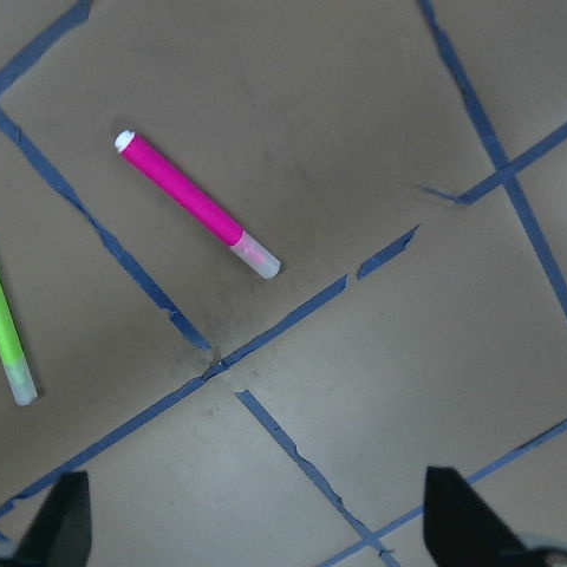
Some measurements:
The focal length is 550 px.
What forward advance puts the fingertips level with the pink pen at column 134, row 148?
176 mm
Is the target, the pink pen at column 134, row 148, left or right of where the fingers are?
left
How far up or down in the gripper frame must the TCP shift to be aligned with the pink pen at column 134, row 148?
up: 123 mm
